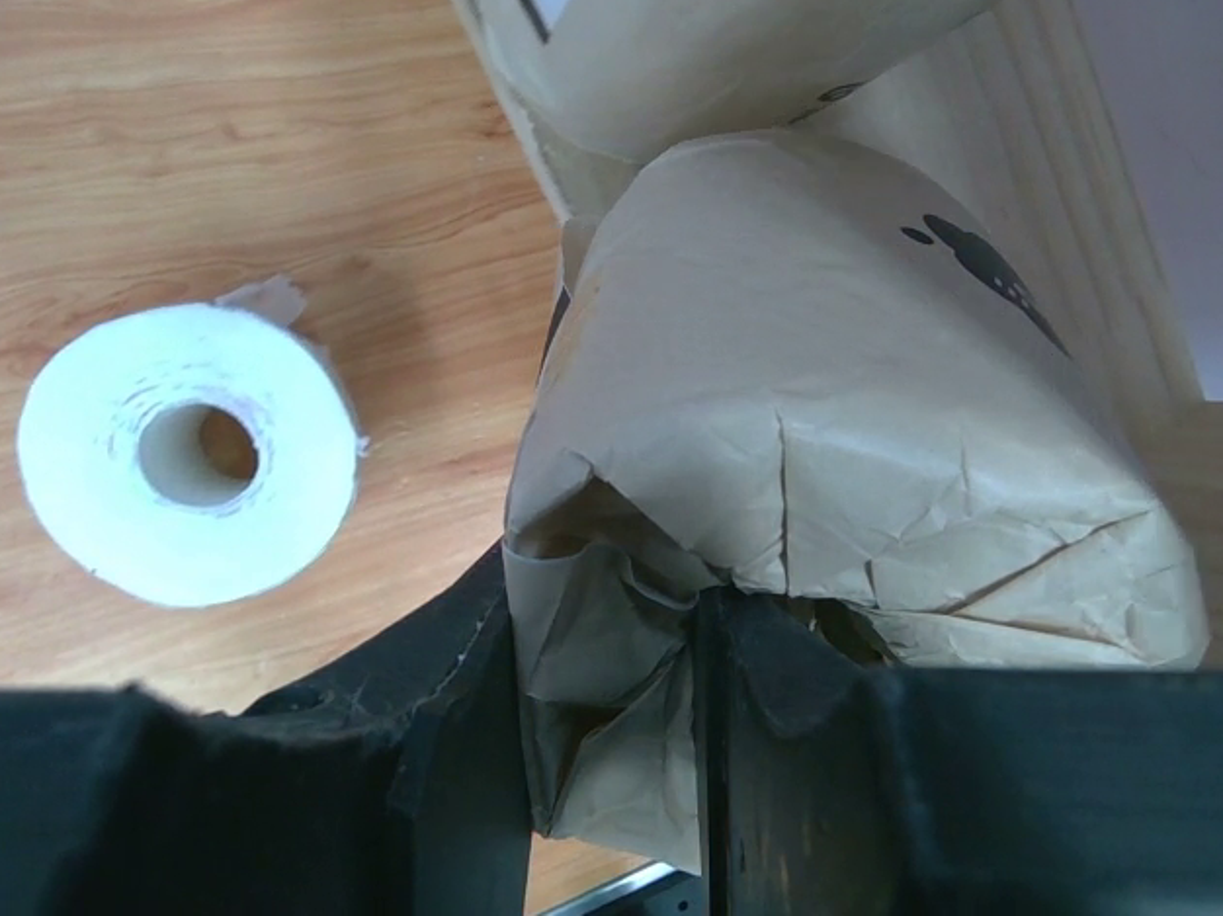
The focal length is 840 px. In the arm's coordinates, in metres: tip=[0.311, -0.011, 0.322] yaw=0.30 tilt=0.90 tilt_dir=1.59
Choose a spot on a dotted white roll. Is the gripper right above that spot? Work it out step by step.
Dotted white roll: pixel (194, 536)
Going straight down, the gripper lands at: (454, 464)
Error right in the picture: about -0.103 m
Error up in the picture: about -0.018 m
Picture right, in the arm's axes = (cos(yaw), sin(yaw)) = (cos(0.30), sin(0.30)) = (0.955, 0.296)
Picture up, in the arm's axes = (-sin(yaw), cos(yaw)) = (-0.296, 0.955)
Move = error right * picture right + error up * picture up = -0.103 * (0.955, 0.296) + (-0.018) * (-0.296, 0.955) = (-0.093, -0.048) m
Target = tip + move = (0.311, -0.011) + (-0.093, -0.048) = (0.218, -0.059) m
Distance to move = sqrt((-0.093)^2 + (-0.048)^2) = 0.105 m
Lined up (within 0.02 m)? 0.105 >= 0.02, so no
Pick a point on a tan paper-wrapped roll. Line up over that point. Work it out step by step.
Tan paper-wrapped roll: pixel (819, 432)
Going straight down, the gripper lands at: (454, 464)
Error right in the picture: about 0.007 m
Error up in the picture: about 0.021 m
Picture right, in the arm's axes = (cos(yaw), sin(yaw)) = (cos(0.30), sin(0.30)) = (0.955, 0.296)
Picture up, in the arm's axes = (-sin(yaw), cos(yaw)) = (-0.296, 0.955)
Move = error right * picture right + error up * picture up = 0.007 * (0.955, 0.296) + 0.021 * (-0.296, 0.955) = (0.000, 0.022) m
Target = tip + move = (0.311, -0.011) + (0.000, 0.022) = (0.311, 0.011) m
Distance to move = sqrt(0.000^2 + 0.022^2) = 0.022 m
Lined up to begin with (within 0.02 m)? 0.022 >= 0.02, so no
